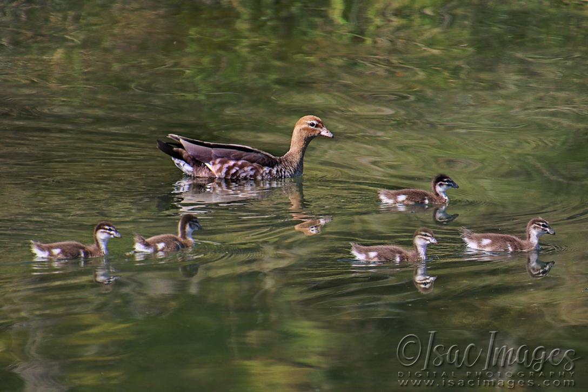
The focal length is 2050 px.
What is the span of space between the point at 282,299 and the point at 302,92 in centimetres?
1715

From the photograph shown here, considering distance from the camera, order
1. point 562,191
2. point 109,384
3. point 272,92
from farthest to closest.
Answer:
point 272,92 → point 562,191 → point 109,384

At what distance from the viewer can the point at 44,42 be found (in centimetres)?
3669

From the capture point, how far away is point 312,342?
1313 cm

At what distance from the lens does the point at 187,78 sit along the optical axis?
3319 cm

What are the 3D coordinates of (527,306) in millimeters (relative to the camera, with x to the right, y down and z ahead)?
(1693, 799, 14820)

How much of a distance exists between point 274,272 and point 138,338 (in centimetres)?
315

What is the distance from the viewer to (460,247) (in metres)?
17.9

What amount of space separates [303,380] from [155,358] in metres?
1.02

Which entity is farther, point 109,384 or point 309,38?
point 309,38

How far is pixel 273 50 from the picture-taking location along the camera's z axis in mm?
35875

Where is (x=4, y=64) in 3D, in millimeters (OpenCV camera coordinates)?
(-4898, -2228, 34562)

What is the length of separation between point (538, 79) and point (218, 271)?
17.4 metres

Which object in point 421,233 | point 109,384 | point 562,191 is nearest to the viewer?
point 109,384

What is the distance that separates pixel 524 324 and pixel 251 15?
87.3 feet

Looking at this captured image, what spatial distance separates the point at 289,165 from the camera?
24.6m

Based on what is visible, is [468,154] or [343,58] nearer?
[468,154]

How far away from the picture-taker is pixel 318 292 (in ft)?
49.4

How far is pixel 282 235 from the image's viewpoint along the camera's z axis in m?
18.5

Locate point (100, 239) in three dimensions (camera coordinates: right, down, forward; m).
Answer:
(-1.59, 0.36, 16.75)

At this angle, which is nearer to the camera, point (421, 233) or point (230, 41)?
point (421, 233)

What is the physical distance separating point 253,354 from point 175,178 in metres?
11.3

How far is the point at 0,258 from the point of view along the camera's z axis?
53.2 ft
